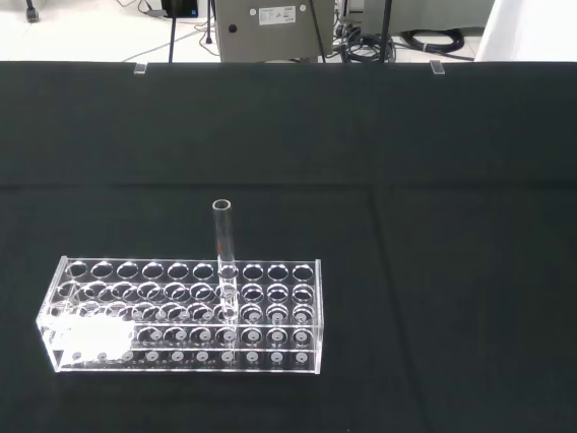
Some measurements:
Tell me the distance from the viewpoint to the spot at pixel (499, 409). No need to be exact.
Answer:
23 in
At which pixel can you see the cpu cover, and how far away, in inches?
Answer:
I can't find the cpu cover in this picture.
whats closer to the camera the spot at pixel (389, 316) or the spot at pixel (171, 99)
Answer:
The spot at pixel (389, 316)
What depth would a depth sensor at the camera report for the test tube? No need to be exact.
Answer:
22 in
